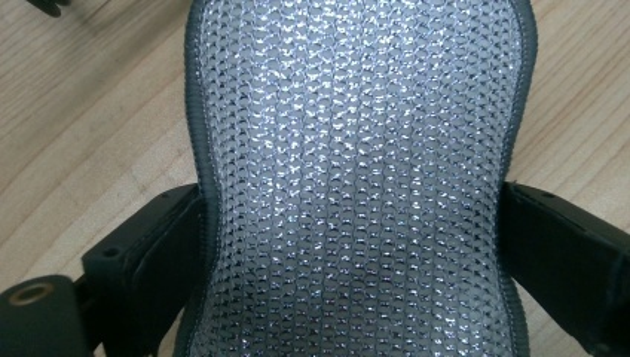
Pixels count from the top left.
Tell me the distance between the camera and the surface at x=247, y=66.
A. 76 mm
B. 52 mm
=> A
Tell me the distance between the camera and the surface at x=306, y=168.
A. 77 mm
B. 123 mm
=> A
Tell me the distance between the camera and the surface at x=360, y=95.
A. 433 mm
B. 77 mm
C. 136 mm
D. 243 mm
=> B
Tell me the distance between the camera and the surface at x=520, y=52.
A. 38 mm
B. 79 mm
C. 19 mm
D. 9 mm
=> B
Tell me the distance between the camera and the surface at x=51, y=249.
A. 103 mm
B. 29 mm
C. 54 mm
=> A
Tell me the distance between the camera and the surface at x=268, y=216.
A. 216 mm
B. 77 mm
C. 129 mm
=> B
